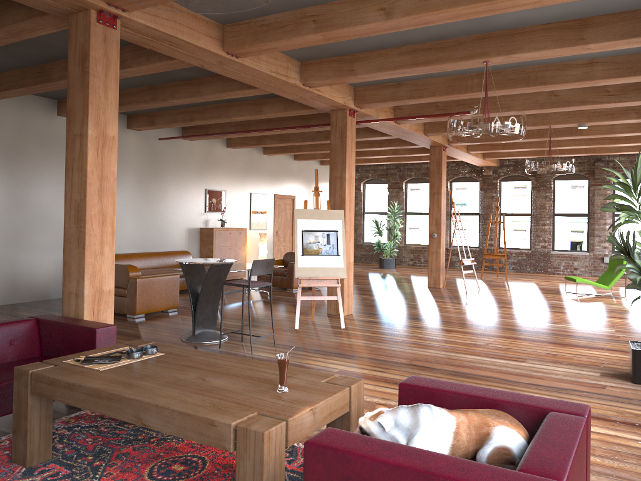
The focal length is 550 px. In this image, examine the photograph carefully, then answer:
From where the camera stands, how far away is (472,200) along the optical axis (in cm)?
1671

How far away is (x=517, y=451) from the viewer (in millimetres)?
2210

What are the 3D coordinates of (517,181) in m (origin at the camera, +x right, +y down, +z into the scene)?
(5.70, -0.95, 16.05)

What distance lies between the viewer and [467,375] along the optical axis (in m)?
5.13

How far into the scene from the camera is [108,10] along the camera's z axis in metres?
4.50

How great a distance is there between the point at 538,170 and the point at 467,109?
1.72 meters

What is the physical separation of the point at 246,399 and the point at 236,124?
9.11m

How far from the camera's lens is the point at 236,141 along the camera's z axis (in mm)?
13085

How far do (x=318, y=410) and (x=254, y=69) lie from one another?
176 inches

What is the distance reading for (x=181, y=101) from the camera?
26.8 feet

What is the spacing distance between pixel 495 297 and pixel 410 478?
31.0 feet

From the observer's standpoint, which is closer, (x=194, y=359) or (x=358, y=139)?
(x=194, y=359)

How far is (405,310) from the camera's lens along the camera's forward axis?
889 cm

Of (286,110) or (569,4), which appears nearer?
(569,4)

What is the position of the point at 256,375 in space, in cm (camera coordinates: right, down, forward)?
(-35, 88, 303)

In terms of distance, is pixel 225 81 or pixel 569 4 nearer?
pixel 569 4

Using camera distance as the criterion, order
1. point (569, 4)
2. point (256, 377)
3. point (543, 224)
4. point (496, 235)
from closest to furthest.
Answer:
point (256, 377) < point (569, 4) < point (496, 235) < point (543, 224)

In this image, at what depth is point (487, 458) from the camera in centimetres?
222

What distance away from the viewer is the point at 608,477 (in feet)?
10.1

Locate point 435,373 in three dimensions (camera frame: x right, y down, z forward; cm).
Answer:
(107, 148, 517)

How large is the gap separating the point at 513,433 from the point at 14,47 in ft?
22.3

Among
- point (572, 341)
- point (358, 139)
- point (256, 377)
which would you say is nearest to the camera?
point (256, 377)

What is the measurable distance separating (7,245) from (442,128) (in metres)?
7.78
